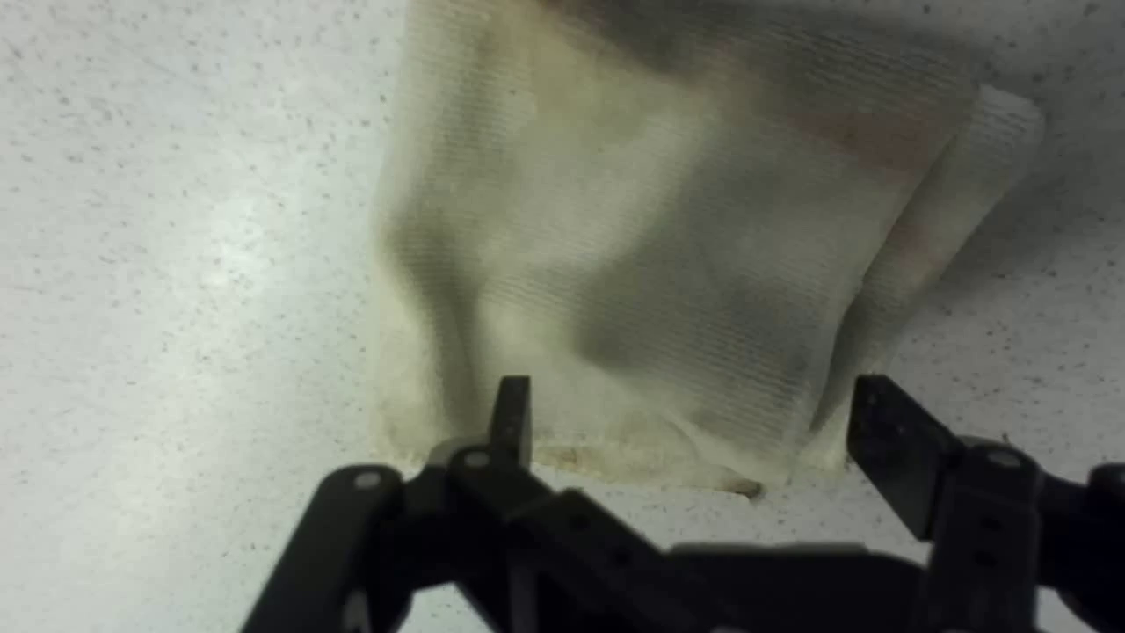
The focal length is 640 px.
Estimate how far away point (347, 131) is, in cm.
18.4
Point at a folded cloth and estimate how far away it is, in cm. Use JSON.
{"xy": [633, 246], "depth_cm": 17.8}
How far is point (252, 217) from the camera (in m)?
0.199
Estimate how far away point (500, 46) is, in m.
0.150
